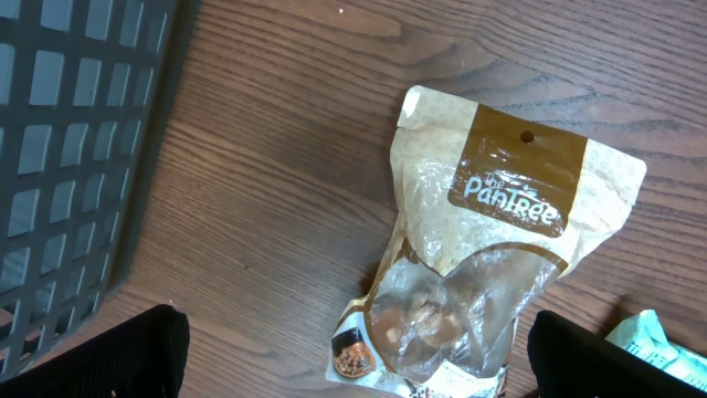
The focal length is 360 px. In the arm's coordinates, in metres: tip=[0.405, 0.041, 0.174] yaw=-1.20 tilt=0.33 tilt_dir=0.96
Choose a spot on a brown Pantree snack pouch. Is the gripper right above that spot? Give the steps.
Brown Pantree snack pouch: pixel (516, 192)
Going straight down, the gripper lands at: (396, 209)
Offset right in the picture: about 0.072 m
Offset up in the picture: about 0.018 m
Picture right, in the arm's axes = (cos(yaw), sin(yaw)) = (cos(-1.20), sin(-1.20)) = (0.362, -0.932)
Picture up, in the arm's axes = (-sin(yaw), cos(yaw)) = (0.932, 0.362)
Move = offset right * picture right + offset up * picture up = 0.072 * (0.362, -0.932) + 0.018 * (0.932, 0.362) = (0.043, -0.061) m
Goal = tip + move = (0.405, 0.041) + (0.043, -0.061) = (0.448, -0.020) m
Length of the move = sqrt(0.043^2 + (-0.061)^2) = 0.075 m
Lined up (within 0.02 m)? 0.075 >= 0.02, so no
